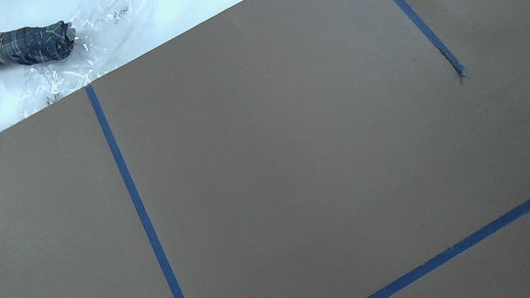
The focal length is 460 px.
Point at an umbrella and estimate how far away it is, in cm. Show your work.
Location: (26, 46)
Opposite edges: (5, 32), (10, 63)
Apparent span = sqrt((10 - 5)**2 + (63 - 32)**2) = 31 px
Physical span ~ 5.0 cm
Distance = focal length * physical span / apparent span = 460 * 5.0 / 31 = 74.2 cm
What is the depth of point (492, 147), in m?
0.495
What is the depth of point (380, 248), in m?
0.473
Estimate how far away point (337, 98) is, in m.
0.544
